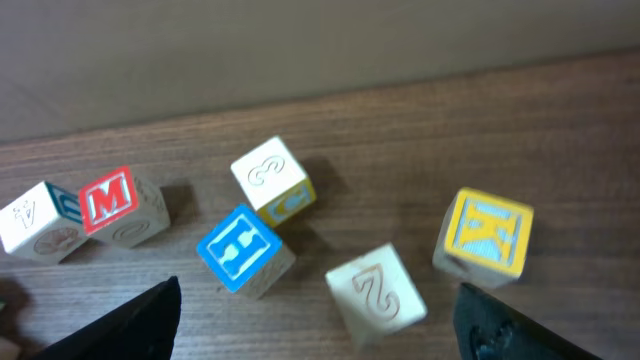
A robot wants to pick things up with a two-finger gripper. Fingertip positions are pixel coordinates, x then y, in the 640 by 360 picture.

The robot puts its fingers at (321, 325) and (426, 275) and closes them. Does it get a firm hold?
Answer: Yes

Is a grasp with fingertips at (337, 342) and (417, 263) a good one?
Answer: Yes

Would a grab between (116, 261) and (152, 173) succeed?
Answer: Yes

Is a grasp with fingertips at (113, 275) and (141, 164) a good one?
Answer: Yes

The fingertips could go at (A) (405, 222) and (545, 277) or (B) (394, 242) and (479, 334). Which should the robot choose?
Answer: A

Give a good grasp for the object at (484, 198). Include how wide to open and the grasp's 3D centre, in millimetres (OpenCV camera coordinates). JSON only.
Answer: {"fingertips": [[417, 225], [532, 266]], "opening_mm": 53, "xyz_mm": [74, 31, 154]}

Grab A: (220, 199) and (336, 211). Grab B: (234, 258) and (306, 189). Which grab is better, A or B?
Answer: A

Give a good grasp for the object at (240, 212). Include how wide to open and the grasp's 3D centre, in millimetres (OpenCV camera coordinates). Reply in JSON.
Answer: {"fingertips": [[206, 212], [332, 234]], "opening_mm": 73, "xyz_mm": [-27, 24, 175]}

